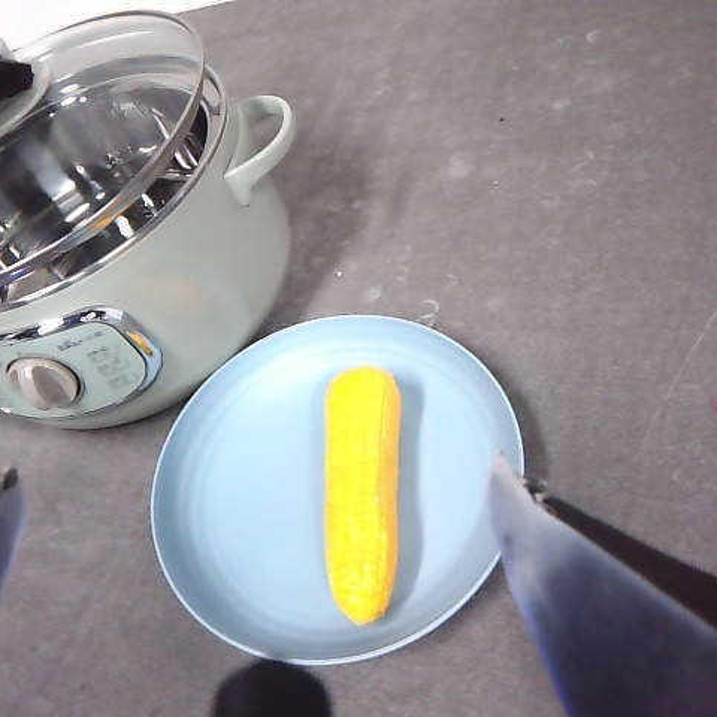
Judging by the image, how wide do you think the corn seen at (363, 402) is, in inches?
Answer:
1.4 in.
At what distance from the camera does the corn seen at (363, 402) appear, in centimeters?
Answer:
35.2 cm.
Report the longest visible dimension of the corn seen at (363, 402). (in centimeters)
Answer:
12.9 cm.
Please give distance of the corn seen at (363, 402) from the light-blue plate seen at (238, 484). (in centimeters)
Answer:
9.2 cm.
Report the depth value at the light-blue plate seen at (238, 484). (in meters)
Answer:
0.391 m.
